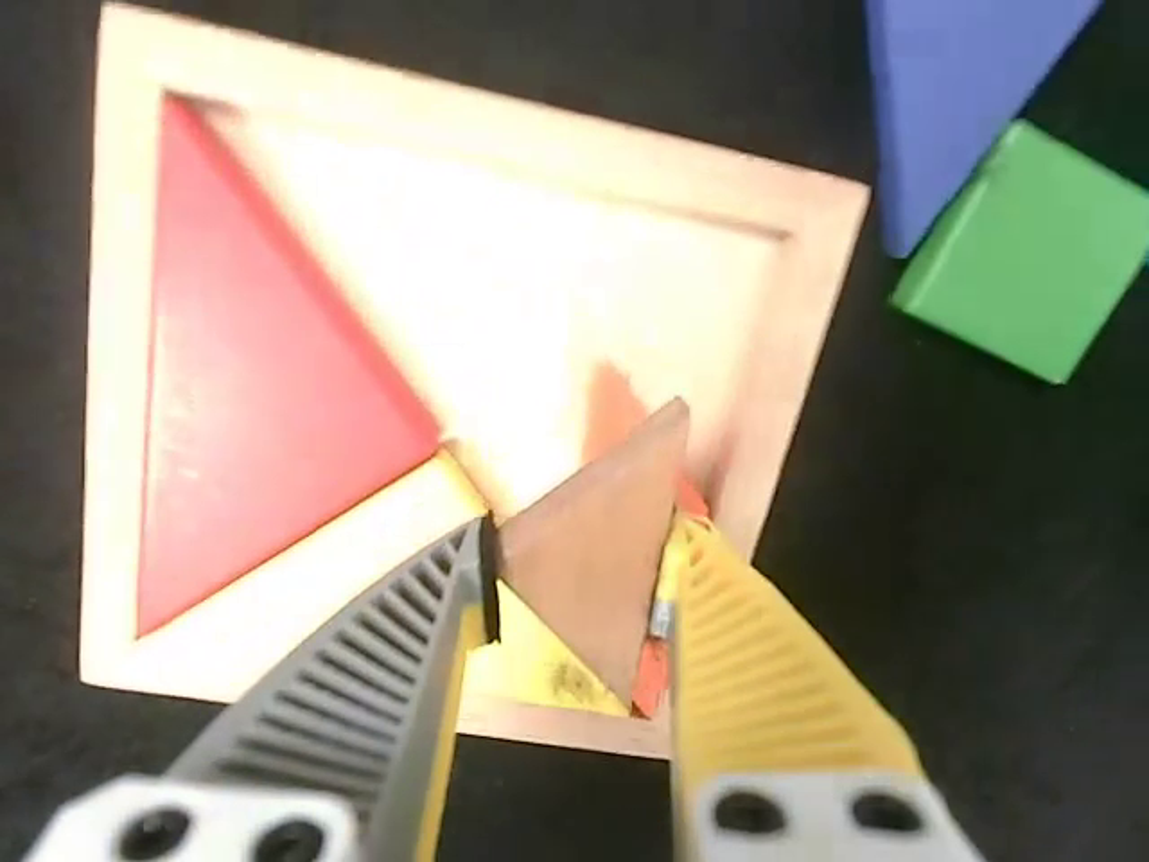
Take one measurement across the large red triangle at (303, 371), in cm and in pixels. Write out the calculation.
Physical size ≈ 4.2 cm
Opposite edges: (150, 364), (402, 376)
Apparent size = sqrt((402 - 150)^2 + (376 - 364)^2) = 252 px
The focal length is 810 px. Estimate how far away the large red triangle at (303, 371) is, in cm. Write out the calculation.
Depth = focal length * physical size / apparent size = 810 * 4.2 / 252 = 13.5 cm
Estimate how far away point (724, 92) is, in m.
0.131
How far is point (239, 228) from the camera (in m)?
0.132
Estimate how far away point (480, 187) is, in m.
0.134
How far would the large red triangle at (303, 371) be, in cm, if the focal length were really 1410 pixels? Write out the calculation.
Depth = focal length * physical size / apparent size = 1410 * 4.2 / 252 = 23.5 cm
